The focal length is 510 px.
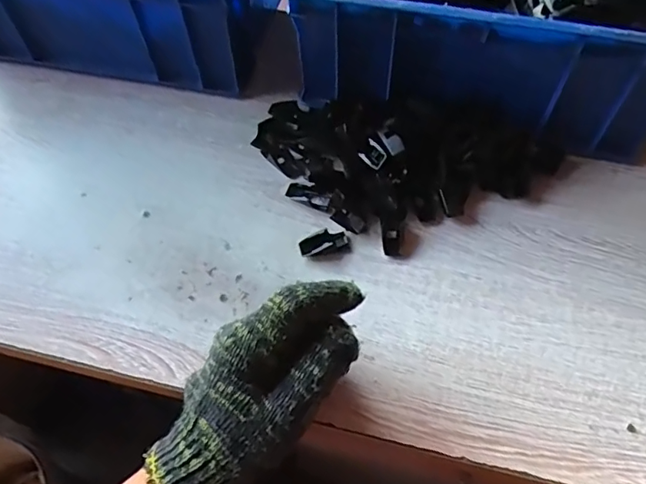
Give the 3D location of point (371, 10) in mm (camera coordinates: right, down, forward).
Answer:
(40, -191, 423)

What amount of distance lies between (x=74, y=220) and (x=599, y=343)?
0.443 meters

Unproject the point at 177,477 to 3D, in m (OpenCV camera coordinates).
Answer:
(-0.083, 0.133, 0.290)

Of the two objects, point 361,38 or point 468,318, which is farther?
point 361,38

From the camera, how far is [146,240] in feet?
1.456

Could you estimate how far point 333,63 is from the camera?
472 mm

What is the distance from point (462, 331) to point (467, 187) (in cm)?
13.0

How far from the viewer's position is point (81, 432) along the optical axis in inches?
44.60

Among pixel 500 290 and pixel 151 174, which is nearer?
pixel 500 290

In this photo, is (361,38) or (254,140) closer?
(361,38)

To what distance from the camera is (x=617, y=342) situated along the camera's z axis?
38.3 centimetres

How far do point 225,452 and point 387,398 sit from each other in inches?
4.98

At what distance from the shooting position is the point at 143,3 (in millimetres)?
469

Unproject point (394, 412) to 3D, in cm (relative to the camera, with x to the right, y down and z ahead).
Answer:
(4.9, 11.8, 35.6)

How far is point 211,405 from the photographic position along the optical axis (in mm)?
293

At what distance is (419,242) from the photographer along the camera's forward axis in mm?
435

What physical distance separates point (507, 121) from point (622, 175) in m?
0.125

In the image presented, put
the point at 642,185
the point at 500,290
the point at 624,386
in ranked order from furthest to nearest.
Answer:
the point at 642,185
the point at 500,290
the point at 624,386

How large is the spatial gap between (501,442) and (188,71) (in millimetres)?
441

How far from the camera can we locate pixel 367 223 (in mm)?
441

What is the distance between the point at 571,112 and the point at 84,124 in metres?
0.457

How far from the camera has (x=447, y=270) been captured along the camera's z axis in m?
0.421

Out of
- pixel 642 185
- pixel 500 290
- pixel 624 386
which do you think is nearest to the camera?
pixel 624 386
